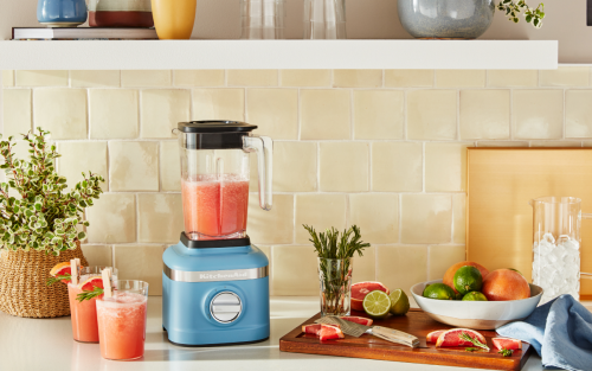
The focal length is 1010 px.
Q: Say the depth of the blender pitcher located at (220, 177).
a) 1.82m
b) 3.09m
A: a) 1.82m
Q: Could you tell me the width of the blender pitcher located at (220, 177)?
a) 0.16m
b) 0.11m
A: a) 0.16m
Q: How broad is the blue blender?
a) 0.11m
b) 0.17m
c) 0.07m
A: b) 0.17m
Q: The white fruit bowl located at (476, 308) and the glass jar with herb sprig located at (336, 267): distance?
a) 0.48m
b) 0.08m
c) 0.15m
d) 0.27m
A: d) 0.27m
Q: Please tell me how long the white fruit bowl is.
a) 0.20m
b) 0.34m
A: a) 0.20m
